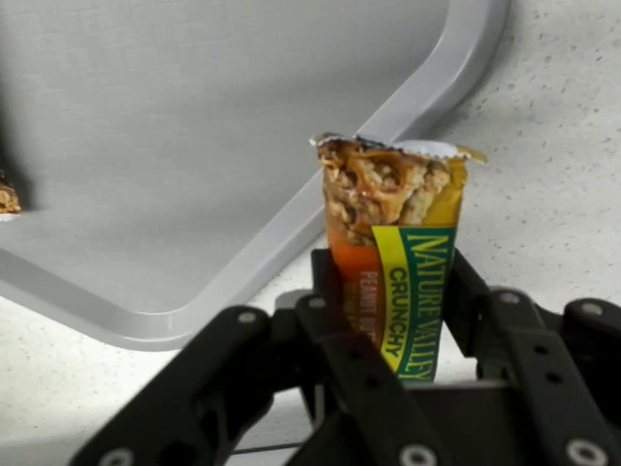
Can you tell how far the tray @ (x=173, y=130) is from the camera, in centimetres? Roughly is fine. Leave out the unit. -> 24
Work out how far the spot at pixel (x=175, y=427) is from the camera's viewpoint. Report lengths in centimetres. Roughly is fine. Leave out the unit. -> 8
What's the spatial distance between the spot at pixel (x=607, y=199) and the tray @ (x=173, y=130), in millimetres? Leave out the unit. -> 245
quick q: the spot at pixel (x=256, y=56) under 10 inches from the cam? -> yes
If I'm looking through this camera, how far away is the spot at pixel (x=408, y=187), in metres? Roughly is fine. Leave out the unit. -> 0.13
